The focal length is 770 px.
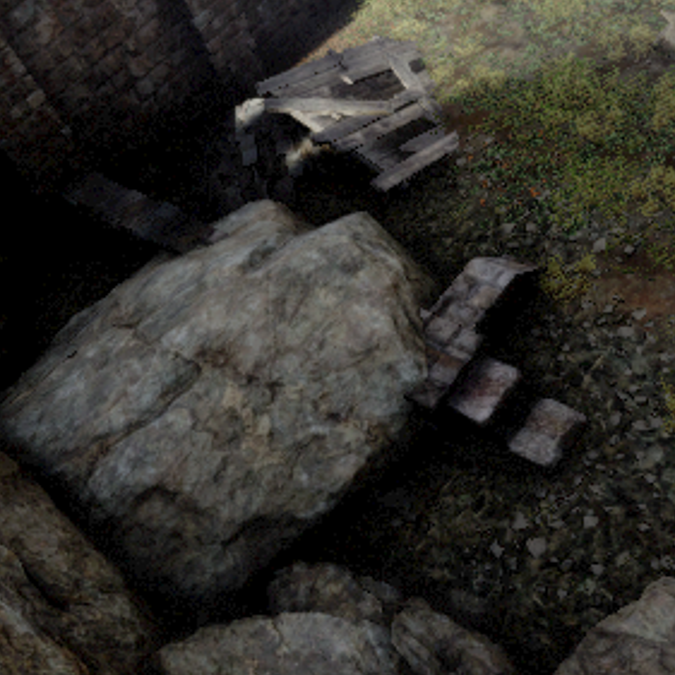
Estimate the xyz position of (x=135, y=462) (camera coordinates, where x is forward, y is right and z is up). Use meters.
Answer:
(10.43, -2.67, -1.57)

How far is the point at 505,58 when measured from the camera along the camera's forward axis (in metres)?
15.5

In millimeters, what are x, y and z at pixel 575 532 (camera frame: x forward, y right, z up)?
(9312, 2741, -2167)

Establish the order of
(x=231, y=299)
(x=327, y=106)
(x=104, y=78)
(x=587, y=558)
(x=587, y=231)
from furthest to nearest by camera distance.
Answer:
(x=104, y=78), (x=327, y=106), (x=587, y=231), (x=231, y=299), (x=587, y=558)

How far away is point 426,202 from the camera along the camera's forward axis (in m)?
13.7

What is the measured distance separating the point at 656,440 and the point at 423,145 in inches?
283

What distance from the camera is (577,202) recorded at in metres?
12.3

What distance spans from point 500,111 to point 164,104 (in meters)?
7.68

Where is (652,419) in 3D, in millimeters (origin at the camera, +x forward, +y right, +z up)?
(9769, 3879, -935)

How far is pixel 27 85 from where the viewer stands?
1423 centimetres

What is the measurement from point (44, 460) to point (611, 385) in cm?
769

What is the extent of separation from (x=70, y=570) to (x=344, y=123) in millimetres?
9199

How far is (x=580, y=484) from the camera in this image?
9617 mm

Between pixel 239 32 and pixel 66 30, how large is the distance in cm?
421

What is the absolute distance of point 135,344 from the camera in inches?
455

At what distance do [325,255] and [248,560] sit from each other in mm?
4141

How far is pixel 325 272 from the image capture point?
1091 cm

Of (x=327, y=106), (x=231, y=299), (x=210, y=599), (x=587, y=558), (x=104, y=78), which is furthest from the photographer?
(x=104, y=78)

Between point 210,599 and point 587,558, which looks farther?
point 210,599

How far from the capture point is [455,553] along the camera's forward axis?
967 cm

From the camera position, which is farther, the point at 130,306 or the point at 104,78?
the point at 104,78

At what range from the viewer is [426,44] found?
17.0 metres

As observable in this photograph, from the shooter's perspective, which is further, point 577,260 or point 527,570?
point 577,260
